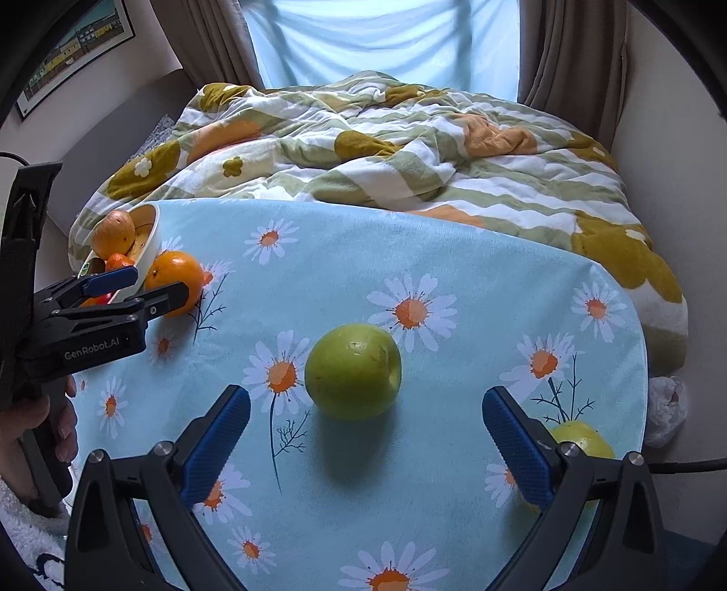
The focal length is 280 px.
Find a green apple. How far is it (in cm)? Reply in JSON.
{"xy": [354, 364], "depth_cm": 12.4}
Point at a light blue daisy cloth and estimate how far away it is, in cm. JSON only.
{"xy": [407, 499], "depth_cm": 13.2}
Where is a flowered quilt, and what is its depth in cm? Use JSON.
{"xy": [369, 138], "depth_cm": 55.4}
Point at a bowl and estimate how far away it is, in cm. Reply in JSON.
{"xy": [145, 249], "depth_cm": 22.4}
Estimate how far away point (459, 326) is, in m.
0.178
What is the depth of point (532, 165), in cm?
52.1
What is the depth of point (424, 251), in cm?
21.2
